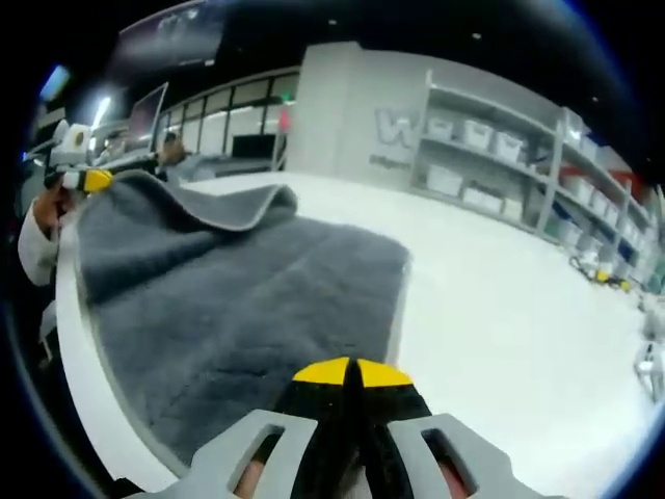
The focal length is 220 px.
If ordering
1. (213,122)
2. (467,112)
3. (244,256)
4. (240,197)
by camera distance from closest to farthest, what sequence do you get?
(244,256)
(240,197)
(467,112)
(213,122)

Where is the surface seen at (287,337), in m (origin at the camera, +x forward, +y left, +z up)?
(0.125, 0.036, -0.048)

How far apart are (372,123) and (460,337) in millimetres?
2900

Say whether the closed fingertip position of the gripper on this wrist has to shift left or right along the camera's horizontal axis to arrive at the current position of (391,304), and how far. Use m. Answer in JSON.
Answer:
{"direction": "right", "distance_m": 0.026}

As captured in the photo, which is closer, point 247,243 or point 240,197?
point 247,243

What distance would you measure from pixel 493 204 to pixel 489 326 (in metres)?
2.46

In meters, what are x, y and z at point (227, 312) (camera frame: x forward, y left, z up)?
(0.130, 0.080, -0.036)

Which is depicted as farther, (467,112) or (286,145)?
(286,145)

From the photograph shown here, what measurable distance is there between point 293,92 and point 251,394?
4.24 meters

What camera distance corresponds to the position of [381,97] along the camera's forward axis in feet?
7.40

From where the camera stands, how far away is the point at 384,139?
247.4cm

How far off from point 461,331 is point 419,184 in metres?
2.50

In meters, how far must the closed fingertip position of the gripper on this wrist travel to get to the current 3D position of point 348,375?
0.03

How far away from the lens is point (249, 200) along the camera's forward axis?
271mm

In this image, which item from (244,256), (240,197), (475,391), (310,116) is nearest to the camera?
(475,391)

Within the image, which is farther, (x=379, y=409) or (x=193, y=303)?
(x=193, y=303)

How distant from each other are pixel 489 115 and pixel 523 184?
0.98 metres

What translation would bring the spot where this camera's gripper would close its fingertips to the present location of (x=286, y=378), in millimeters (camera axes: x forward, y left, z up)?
(-27, 42, -7)

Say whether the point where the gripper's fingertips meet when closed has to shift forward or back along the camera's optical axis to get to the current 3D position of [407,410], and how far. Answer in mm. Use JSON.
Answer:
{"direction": "back", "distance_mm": 65}

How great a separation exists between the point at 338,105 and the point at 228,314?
294.0 centimetres

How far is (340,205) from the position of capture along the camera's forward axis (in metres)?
0.51

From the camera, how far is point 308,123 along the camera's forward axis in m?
2.47

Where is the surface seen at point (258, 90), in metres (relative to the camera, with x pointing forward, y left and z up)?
(3.099, 1.692, 3.235)

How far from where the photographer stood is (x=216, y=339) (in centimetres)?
10.8

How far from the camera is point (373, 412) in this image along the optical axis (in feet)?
0.21

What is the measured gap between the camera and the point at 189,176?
6.243 ft

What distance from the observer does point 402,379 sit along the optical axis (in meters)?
0.08
